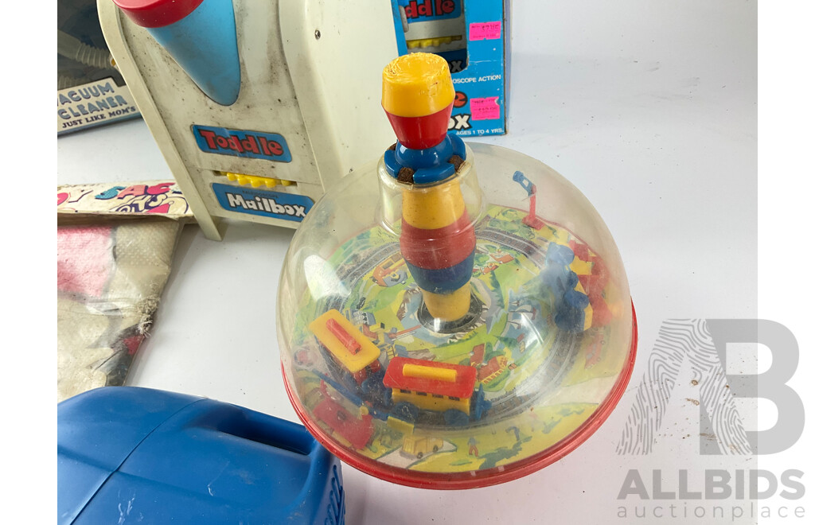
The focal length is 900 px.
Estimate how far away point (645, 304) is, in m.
0.68
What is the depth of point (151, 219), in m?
0.81
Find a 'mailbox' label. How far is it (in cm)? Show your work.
Location: (263, 202)
Edges: (215, 195), (310, 209)
Apparent size = sqrt((310 - 215)**2 + (209 - 195)**2) = 96 px
Actual size ~ 8.0 cm
Depth = focal length * actual size / apparent size = 900 * 8.0 / 96 = 75.0 cm
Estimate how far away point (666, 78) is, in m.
0.85
